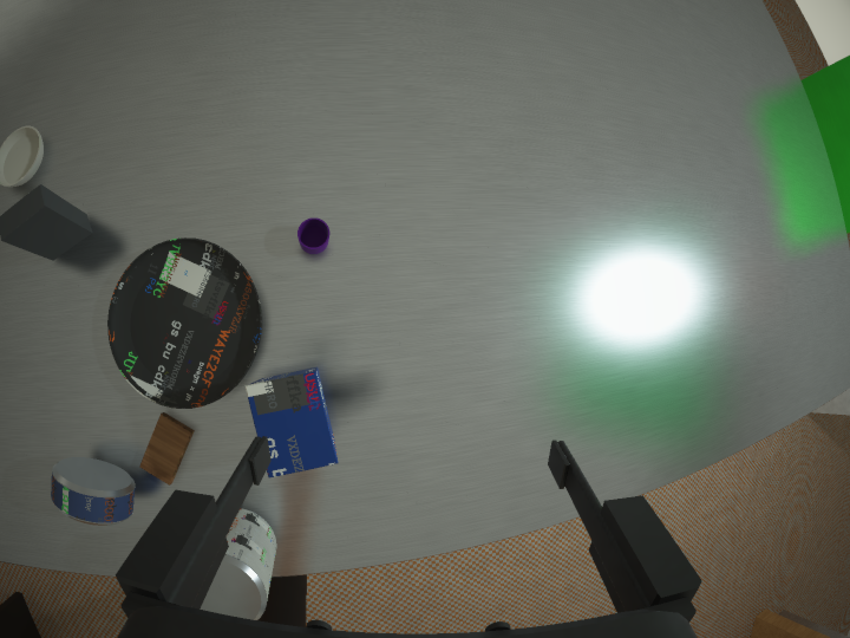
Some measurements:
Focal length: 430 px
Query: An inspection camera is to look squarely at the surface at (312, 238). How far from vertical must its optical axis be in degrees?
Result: About 0 deg.
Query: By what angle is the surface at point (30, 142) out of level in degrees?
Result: About 1 deg.
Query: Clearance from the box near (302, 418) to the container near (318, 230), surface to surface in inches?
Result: About 4.2 in.
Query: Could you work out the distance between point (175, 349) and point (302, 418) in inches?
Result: About 6.5 in.
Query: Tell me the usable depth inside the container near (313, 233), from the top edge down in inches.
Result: About 0.8 in.
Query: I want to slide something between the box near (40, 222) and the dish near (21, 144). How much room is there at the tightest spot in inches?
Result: About 3.3 in.
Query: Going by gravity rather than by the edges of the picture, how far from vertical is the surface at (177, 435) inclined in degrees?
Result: About 90 deg.
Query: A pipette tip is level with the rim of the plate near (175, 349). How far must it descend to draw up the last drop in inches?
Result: About 0.6 in.
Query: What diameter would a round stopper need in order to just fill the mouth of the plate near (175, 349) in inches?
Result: About 6.2 in.
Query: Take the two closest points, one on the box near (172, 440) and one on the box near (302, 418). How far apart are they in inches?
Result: About 3.1 in.
